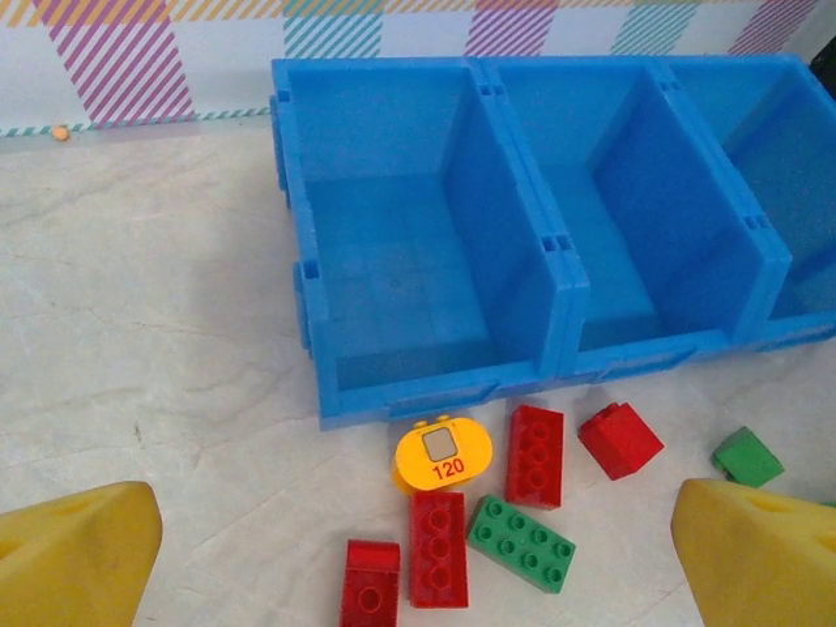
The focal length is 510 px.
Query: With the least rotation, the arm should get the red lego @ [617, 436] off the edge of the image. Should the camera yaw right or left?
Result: left
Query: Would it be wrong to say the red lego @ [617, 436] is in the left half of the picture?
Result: yes
